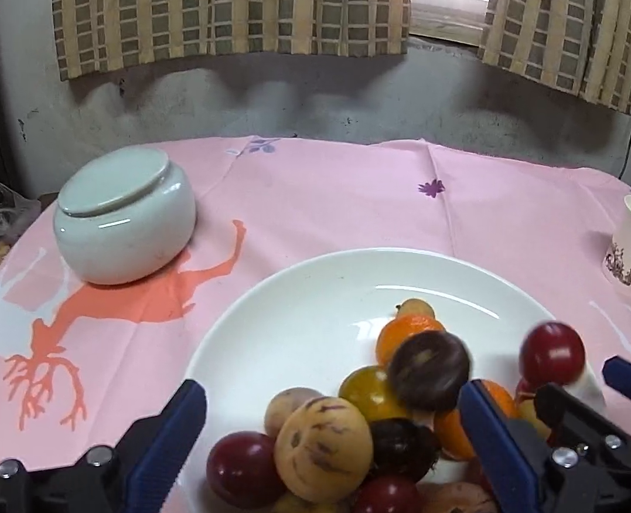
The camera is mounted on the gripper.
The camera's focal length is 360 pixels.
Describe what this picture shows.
A gripper reaches over a white plate of colourful round fruits on a pink printed tablecloth, with a pale lidded jar to the left and patterned curtains behind.

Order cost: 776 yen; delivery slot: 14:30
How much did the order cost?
776 yen

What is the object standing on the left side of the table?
A pale lidded jar

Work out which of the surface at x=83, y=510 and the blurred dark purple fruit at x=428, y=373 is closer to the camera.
the surface at x=83, y=510

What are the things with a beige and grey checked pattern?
Curtains

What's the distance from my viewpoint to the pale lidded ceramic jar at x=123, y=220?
10 in

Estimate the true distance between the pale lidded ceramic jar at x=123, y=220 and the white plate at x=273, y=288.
5 in

